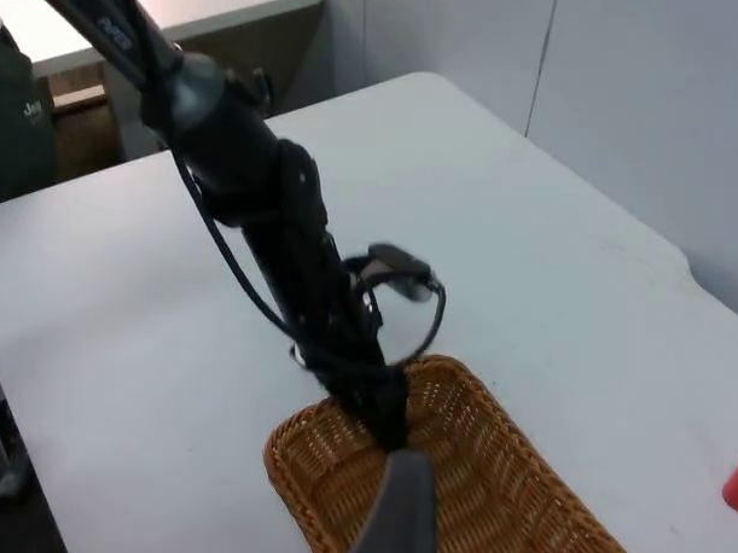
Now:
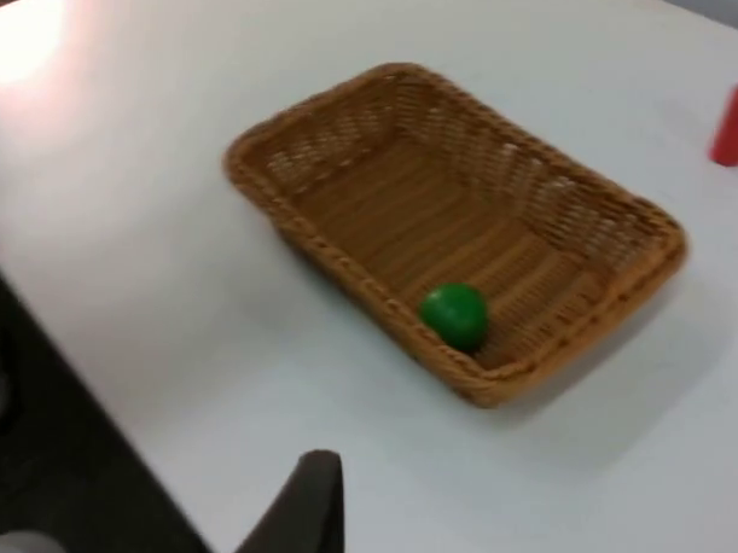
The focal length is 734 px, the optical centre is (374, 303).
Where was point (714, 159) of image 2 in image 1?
[727, 502]
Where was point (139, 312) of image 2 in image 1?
out of view
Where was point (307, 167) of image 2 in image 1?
[343, 444]
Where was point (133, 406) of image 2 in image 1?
out of view
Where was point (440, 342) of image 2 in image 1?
out of view
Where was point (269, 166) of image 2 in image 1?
[309, 446]
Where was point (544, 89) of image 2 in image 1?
[576, 377]
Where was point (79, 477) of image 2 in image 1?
out of view
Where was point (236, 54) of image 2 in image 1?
hidden
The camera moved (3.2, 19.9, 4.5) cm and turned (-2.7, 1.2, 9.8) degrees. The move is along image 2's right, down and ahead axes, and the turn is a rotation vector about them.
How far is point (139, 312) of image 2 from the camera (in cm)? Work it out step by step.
In image 1: out of view, so can't triangulate
Depth ≈ 51.2 cm
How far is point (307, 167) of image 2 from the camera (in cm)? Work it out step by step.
In image 1: (343, 444)
Lens distortion: small
With the camera's turn undone = (343, 444) rotated by (2.7, -1.2, -9.8) degrees = (349, 413)
Shift in y = 413 − 167 = 246 px
Pixels from centre = 413 − 303 = 110 px
Depth = (focal length × move down − pixels from centre × move ahead) ÷ shift = (734 × 19.9 − 110 × 4.5) ÷ 246 = (14606.6 − 495) ÷ 246 = 14111.6 ÷ 246 = 57.4 cm
